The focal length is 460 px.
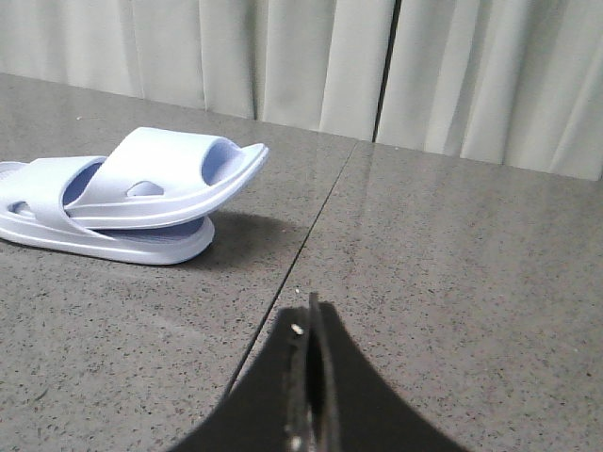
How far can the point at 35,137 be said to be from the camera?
2.030ft

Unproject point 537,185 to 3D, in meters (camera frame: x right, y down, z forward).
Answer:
(0.326, -0.041, 0.638)

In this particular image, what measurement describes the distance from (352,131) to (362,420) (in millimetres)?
691

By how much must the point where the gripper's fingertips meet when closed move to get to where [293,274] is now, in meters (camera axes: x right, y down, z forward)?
(-0.008, 0.020, 0.290)

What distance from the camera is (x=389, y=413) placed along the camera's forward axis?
0.227 ft

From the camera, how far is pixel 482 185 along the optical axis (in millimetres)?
620

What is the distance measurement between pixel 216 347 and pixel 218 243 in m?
0.131

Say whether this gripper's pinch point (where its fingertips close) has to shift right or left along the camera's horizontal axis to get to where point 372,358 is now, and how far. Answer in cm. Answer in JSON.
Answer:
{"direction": "right", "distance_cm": 5.0}

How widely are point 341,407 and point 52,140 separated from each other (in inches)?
25.54

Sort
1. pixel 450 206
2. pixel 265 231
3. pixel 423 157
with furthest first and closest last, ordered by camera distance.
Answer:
pixel 423 157, pixel 450 206, pixel 265 231

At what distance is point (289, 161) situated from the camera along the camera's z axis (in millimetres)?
632

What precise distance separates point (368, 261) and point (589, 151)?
0.427 m

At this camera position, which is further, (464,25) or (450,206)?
(464,25)

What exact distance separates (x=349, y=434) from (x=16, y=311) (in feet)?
1.151

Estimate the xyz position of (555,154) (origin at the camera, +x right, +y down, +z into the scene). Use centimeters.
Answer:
(36.8, -8.7, 67.2)

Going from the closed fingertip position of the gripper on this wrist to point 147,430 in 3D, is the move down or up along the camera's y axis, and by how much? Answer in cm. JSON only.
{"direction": "down", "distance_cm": 9.1}

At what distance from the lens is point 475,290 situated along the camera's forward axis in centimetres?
41.4

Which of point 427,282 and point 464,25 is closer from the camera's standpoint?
point 427,282

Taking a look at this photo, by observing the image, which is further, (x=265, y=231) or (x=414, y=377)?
(x=265, y=231)

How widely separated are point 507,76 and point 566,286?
327 mm

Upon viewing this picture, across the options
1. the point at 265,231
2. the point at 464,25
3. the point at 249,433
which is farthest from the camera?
the point at 464,25

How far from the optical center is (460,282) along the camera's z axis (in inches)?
16.59

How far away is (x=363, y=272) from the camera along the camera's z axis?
0.420 metres

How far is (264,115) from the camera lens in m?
0.763

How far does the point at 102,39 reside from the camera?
78.7 centimetres

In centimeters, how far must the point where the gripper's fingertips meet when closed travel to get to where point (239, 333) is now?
23.5

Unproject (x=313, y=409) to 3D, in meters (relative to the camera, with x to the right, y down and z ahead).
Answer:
(0.003, 0.041, 0.099)
